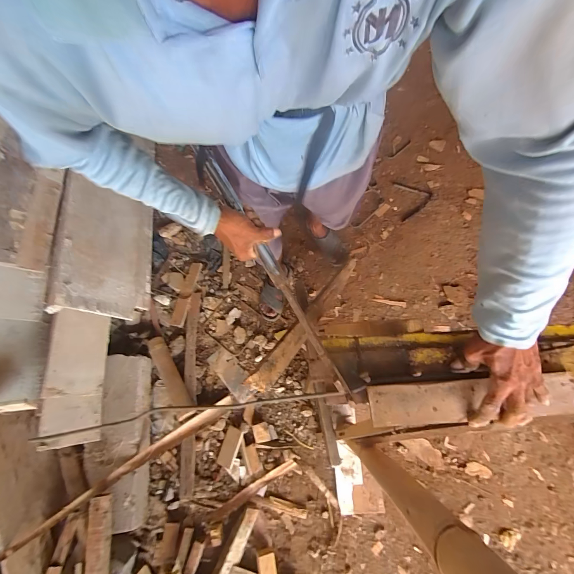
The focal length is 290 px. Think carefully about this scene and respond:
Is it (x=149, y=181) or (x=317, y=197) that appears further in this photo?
(x=317, y=197)

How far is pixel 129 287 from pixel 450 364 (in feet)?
3.80

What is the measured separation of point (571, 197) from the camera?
0.28 m

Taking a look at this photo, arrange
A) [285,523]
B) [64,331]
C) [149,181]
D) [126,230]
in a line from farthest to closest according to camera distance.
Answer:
[126,230] > [285,523] > [64,331] > [149,181]

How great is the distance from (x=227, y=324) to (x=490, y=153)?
45.27 inches

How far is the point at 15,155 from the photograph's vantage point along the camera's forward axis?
104.7 centimetres

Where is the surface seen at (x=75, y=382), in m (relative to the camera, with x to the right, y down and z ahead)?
(-0.707, 0.321, 0.981)

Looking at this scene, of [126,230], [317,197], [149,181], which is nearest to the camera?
[149,181]

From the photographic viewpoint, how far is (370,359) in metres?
0.50

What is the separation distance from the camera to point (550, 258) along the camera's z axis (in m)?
0.32

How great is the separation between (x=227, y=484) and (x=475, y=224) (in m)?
1.56

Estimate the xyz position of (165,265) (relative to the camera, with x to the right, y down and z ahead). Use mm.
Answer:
(-586, -105, 1412)

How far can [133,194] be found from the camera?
0.45m

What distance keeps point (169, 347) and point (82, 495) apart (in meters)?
0.55

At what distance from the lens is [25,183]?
104.3cm

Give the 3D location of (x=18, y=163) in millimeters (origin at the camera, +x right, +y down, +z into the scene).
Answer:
(-952, -436, 1040)

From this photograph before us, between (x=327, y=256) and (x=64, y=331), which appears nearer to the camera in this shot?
(x=64, y=331)

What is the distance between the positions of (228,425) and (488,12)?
129.0 cm

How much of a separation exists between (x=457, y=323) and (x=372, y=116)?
1.09m

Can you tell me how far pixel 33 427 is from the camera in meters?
1.04

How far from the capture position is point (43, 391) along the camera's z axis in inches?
37.70

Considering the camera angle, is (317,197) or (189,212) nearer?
(189,212)

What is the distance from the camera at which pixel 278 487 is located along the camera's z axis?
1131 millimetres
